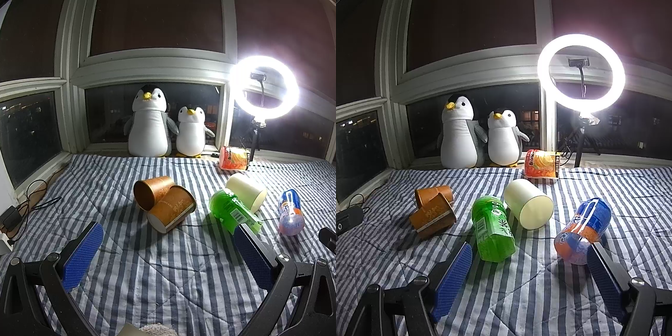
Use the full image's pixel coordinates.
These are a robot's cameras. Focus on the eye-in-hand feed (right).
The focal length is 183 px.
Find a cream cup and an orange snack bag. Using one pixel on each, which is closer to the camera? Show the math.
Cream cup: pixel (529, 208), depth ≈ 33.1 cm
Orange snack bag: pixel (542, 164), depth ≈ 50.4 cm
Depths: 33.1 < 50.4
Answer: cream cup
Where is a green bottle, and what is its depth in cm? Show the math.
Pixel: (493, 228)
Opposite edges: (474, 232), (509, 225)
Apparent size = √((509 − 474)² + (232 − 225)²) = 36 px
Actual size ≈ 5.8 cm
Distance from the camera = focal length × actual size / apparent size = 183 × 5.8 / 36 = 29.5 cm
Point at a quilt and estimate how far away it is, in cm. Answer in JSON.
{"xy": [660, 226], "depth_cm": 32.9}
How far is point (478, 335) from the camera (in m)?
0.174
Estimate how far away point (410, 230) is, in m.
0.351
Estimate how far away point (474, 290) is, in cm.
23.7
